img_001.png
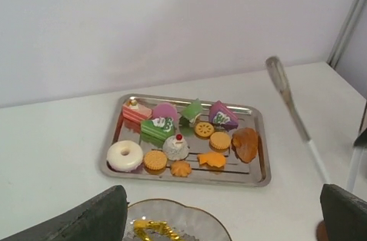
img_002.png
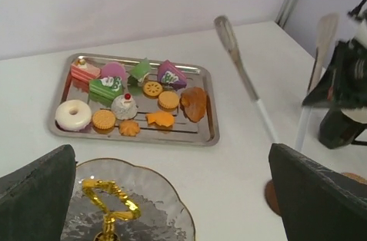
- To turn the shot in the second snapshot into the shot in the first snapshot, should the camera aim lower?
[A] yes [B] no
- B
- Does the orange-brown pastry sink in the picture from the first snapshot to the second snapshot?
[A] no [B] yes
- A
